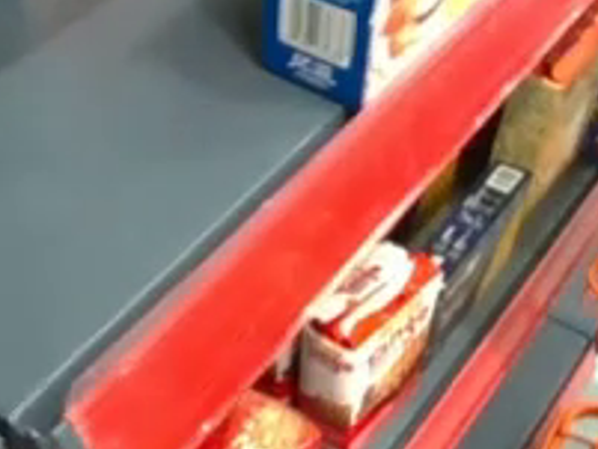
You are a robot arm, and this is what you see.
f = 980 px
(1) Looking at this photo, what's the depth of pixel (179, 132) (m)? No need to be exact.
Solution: About 0.36 metres from the camera.
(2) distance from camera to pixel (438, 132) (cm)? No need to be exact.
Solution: I'd say 40 centimetres.
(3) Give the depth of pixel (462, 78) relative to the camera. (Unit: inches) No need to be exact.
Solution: Estimated at 16 inches.
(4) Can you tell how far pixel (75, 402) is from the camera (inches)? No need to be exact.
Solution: It's roughly 11 inches from the lens.
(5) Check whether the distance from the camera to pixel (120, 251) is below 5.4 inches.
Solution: no
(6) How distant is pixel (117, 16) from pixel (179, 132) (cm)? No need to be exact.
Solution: Just about 8 centimetres.
